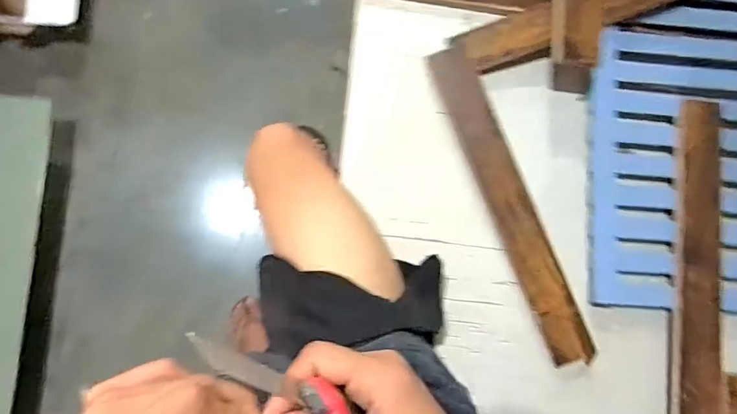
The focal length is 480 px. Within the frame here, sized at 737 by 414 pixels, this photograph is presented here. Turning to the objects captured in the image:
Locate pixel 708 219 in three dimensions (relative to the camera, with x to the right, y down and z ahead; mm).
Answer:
(467, 17, 662)

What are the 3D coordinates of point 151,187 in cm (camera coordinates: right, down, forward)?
(-67.3, -5.9, 149.4)

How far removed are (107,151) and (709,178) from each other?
1.507 metres

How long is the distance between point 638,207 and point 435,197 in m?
0.309

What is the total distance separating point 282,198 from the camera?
61.1 cm

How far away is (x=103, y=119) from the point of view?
146.8 cm

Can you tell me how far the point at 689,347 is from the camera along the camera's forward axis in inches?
25.54

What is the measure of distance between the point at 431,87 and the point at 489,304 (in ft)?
1.043

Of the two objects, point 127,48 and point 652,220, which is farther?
point 127,48

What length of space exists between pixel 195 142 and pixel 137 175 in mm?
207

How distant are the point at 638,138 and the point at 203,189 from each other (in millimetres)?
1209

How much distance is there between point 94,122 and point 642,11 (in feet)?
4.749

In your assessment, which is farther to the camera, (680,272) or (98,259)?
(98,259)

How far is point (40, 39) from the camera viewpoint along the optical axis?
140.7 centimetres

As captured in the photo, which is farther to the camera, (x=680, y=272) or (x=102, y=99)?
(x=102, y=99)

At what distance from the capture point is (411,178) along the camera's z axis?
26.51 inches

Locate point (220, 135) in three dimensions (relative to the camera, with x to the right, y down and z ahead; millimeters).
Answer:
(-456, -220, 1485)

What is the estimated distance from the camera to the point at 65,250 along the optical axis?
4.626 ft

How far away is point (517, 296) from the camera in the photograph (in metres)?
0.667

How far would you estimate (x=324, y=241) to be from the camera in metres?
0.571

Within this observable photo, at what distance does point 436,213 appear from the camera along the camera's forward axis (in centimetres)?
67.4
